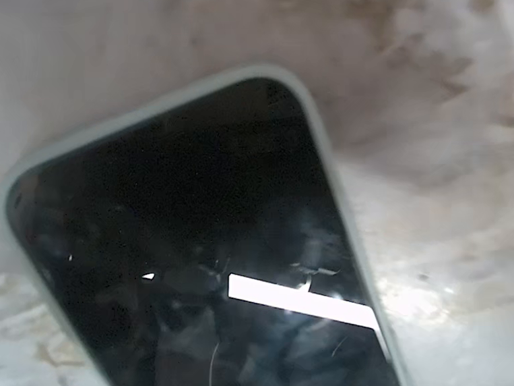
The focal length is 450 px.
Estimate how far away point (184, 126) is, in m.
0.105
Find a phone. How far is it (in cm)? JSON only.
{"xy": [180, 223], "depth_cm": 11.2}
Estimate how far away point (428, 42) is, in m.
0.115
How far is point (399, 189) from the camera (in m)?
0.126
